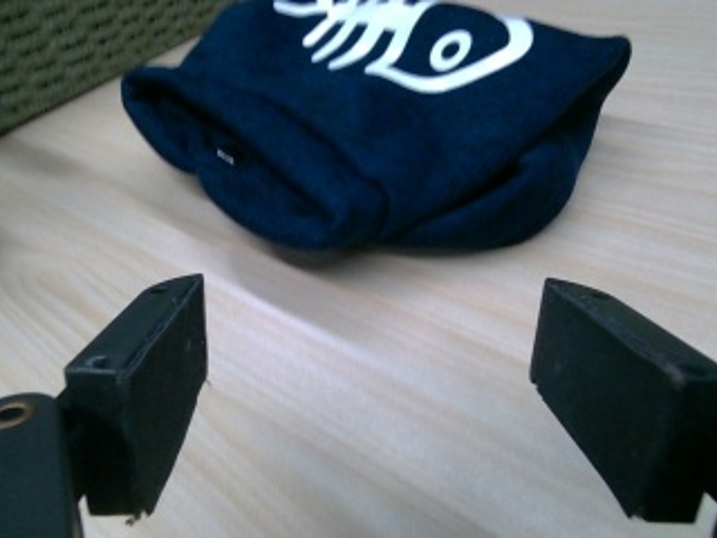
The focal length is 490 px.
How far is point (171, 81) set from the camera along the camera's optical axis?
225 mm

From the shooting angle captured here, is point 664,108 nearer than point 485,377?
No

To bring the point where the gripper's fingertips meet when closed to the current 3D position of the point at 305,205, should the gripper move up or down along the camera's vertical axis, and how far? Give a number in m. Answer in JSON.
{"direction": "up", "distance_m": 0.031}

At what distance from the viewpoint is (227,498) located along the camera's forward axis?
13.7cm

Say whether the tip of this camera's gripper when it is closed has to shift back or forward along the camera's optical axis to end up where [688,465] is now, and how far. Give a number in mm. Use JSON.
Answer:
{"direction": "back", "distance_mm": 43}

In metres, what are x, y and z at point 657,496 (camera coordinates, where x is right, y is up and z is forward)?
(0.042, -0.032, 0.072)

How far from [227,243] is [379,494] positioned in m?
0.13

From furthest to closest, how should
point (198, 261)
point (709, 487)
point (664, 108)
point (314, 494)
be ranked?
point (664, 108) > point (198, 261) > point (314, 494) > point (709, 487)

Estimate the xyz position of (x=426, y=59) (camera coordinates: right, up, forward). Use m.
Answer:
(0.032, 0.099, 0.232)

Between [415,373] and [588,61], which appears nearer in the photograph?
[415,373]

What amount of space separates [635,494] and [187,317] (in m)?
0.07

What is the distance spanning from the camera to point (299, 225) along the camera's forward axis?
17.5cm

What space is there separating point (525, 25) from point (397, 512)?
0.20m

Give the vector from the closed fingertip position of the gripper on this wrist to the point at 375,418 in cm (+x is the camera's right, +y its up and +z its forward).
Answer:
(0.5, -4.0, 3.9)

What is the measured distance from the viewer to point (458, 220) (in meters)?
0.18

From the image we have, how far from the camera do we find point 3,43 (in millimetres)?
299

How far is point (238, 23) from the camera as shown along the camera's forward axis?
26.8 cm

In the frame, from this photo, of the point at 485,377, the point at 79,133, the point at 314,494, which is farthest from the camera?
the point at 79,133

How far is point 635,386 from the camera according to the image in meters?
0.07

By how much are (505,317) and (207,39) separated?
0.722 ft

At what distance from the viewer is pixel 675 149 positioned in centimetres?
23.6

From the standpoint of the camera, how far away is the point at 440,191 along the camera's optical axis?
18.2cm

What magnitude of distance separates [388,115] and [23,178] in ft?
0.74

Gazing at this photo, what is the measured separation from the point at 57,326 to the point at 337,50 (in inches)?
7.55

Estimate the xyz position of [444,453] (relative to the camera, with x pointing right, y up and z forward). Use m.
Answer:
(0.025, -0.053, 0.142)

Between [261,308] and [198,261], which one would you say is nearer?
[261,308]

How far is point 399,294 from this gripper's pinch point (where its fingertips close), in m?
0.07
